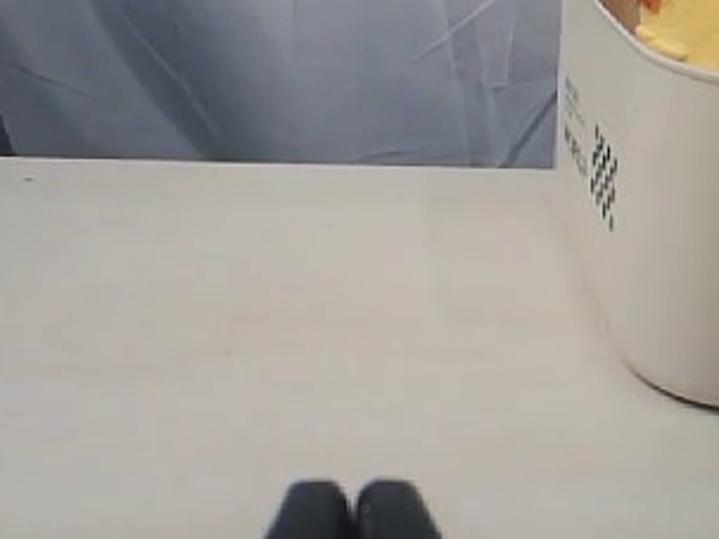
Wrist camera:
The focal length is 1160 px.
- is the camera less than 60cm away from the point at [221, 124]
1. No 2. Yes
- 1
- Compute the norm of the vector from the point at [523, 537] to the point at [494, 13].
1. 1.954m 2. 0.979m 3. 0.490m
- 3
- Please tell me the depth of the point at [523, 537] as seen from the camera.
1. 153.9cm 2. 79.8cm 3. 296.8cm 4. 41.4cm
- 4
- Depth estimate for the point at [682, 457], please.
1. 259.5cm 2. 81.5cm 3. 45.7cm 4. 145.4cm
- 3
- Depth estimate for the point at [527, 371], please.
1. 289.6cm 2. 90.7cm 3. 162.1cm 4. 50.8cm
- 4
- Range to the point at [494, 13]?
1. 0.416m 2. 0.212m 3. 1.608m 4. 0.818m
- 4
